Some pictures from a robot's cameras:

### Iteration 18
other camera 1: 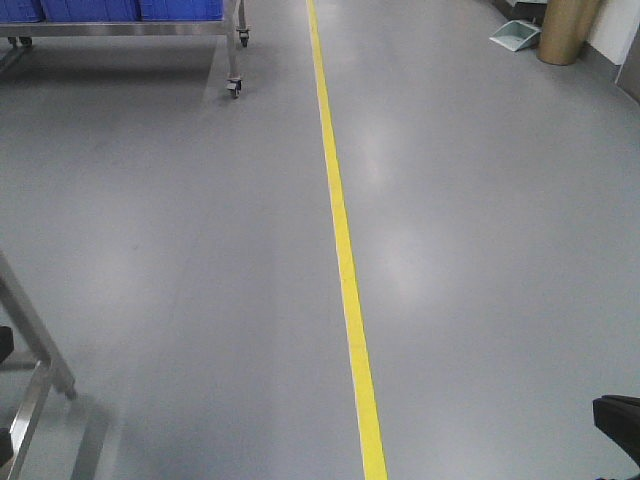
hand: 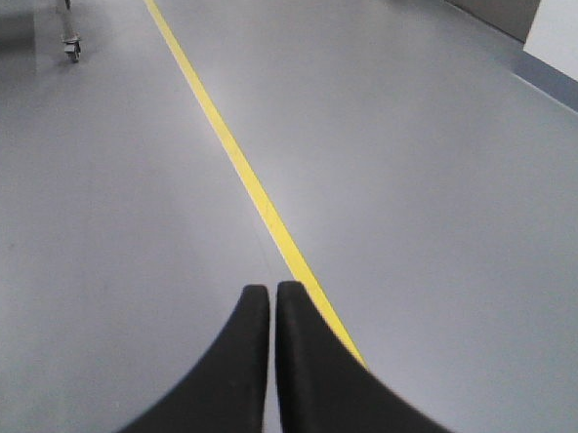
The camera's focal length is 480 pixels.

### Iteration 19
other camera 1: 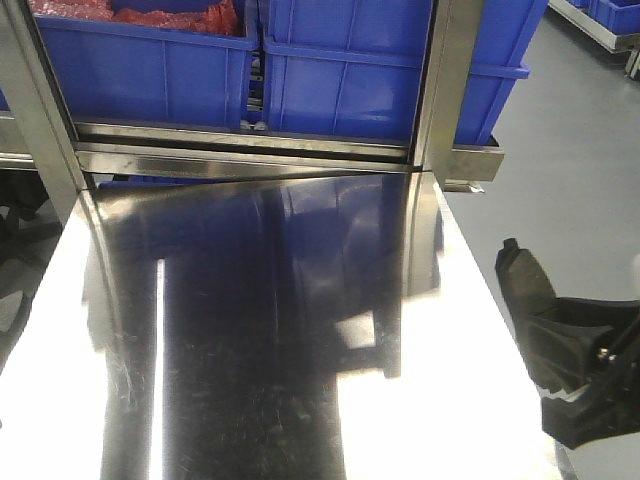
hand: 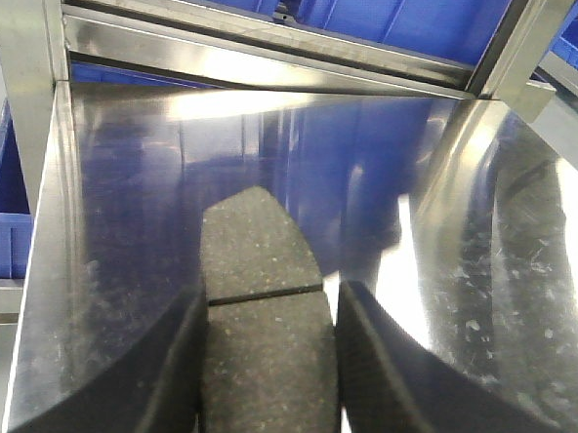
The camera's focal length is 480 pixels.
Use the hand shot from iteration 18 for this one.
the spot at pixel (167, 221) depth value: 1.52 m
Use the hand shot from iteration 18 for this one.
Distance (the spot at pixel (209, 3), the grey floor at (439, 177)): 1.93 m
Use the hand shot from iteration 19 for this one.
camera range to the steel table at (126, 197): 0.42 m
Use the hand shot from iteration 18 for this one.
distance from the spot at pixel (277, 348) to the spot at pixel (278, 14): 2.92 m
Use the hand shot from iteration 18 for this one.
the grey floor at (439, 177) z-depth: 1.70 m
